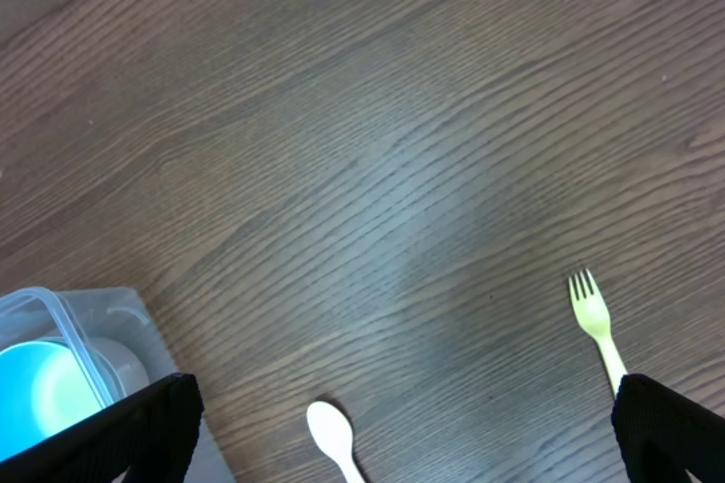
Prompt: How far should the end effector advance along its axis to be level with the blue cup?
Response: 20.6 centimetres more.

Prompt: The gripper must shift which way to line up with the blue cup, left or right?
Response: left

